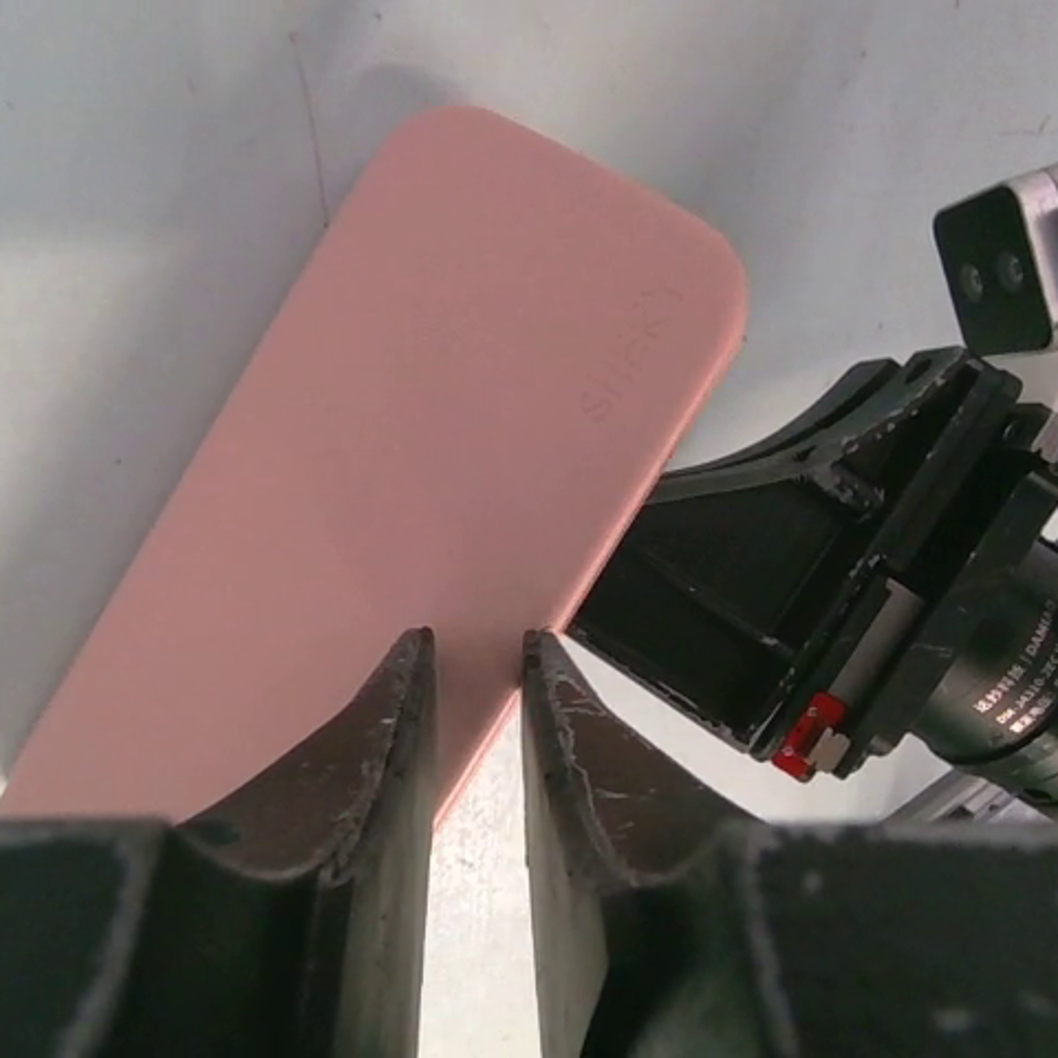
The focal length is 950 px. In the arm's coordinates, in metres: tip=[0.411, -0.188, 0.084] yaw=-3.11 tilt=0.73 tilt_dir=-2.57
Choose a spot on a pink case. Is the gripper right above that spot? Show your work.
Pink case: pixel (505, 331)
Spot straight below the gripper: (417, 598)
Gap right in the image: about 0.023 m
Gap up in the image: about 0.040 m
Image right, in the arm's axes = (cos(yaw), sin(yaw)) = (cos(-3.11), sin(-3.11)) = (-1.000, -0.032)
Image up, in the arm's axes = (-sin(yaw), cos(yaw)) = (0.032, -1.000)
Move = gap right * image right + gap up * image up = 0.023 * (-1.000, -0.032) + 0.040 * (0.032, -1.000) = (-0.022, -0.041) m
New position = tip + move = (0.411, -0.188) + (-0.022, -0.041) = (0.389, -0.229) m
Length of the move = sqrt((-0.022)^2 + (-0.041)^2) = 0.047 m
Lined up (within 0.02 m)? 0.047 >= 0.02, so no
